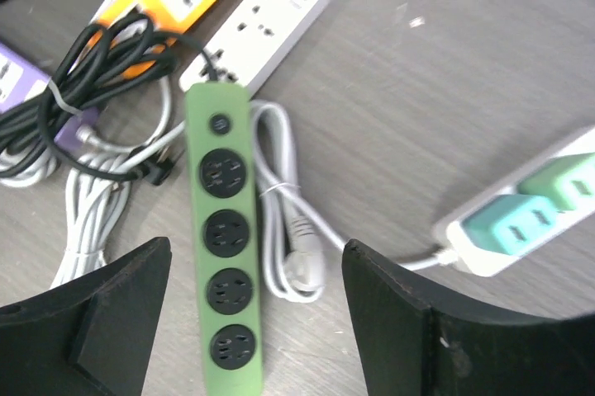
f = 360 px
Suppose a haze effect is added that grows stronger toward the top of the picture; which of the white power strip seen at (251, 43) or the teal plug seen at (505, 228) looks hazier?
The white power strip

Which way, right or left, is the correct direction to pan the camera to centre the teal plug?
Right

In top-left-origin pixel coordinates, would checking whether the y of the green power strip seen at (217, 107) exceeds the y of the teal plug return true?
No

Ranked by vertical place in the image, with rank 1 nearest the top edge, which of the white power strip seen at (251, 43) or the green power strip seen at (217, 107) has the higher-numbered rank?
The green power strip

To extend this photo's scene beyond the gripper, continuing away from the teal plug, should I add canvas on the left or right edge?
Left

